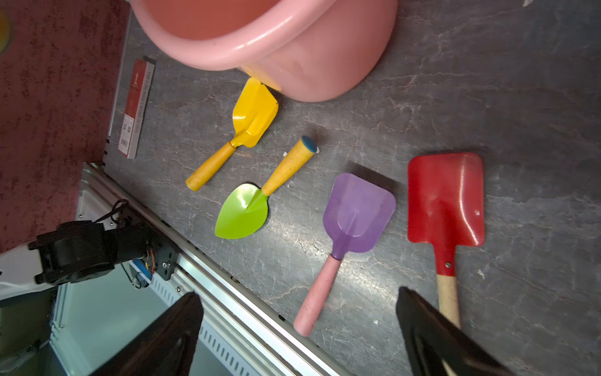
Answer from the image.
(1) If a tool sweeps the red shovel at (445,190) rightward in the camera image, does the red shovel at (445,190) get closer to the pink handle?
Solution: no
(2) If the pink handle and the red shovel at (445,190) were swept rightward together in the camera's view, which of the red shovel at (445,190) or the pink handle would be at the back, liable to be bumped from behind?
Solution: the pink handle
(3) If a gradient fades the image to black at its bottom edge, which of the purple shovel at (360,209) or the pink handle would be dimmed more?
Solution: the pink handle
